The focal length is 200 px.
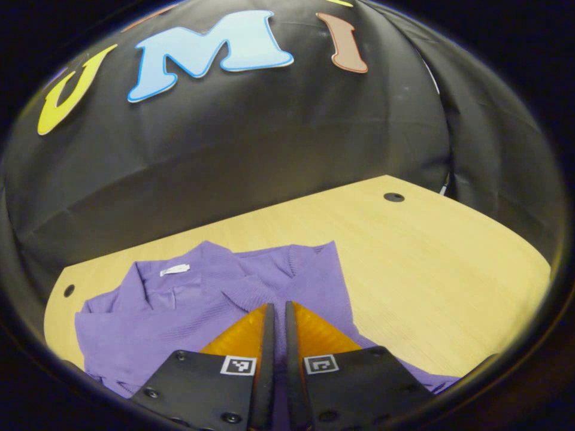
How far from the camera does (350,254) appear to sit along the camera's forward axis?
0.272 m

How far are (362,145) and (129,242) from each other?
2.394ft

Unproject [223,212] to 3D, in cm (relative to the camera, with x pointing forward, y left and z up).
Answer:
(45.2, 15.6, 1.0)

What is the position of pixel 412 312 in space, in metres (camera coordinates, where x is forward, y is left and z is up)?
(0.156, -0.145, -0.123)

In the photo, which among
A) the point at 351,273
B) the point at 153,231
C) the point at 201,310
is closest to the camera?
the point at 201,310

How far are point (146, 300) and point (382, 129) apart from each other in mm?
750

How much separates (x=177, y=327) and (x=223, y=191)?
0.340m

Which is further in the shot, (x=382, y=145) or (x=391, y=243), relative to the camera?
(x=382, y=145)

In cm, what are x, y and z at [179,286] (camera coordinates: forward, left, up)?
(23.8, 16.2, -12.2)

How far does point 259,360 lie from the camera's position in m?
0.067

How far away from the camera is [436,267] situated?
205 mm

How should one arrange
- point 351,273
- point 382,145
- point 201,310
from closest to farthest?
1. point 201,310
2. point 351,273
3. point 382,145

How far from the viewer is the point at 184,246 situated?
0.365 metres

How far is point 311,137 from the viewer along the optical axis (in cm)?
43.5

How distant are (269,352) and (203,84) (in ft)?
1.567

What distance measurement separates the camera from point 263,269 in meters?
0.260

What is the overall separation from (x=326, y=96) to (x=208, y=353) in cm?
55.1

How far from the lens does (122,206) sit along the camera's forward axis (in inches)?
13.34

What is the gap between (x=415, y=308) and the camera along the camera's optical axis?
160 mm

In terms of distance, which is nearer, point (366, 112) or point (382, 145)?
point (366, 112)

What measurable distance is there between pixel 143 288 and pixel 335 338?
0.987ft

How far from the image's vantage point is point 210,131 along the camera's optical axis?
1.134 ft

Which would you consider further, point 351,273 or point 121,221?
point 121,221
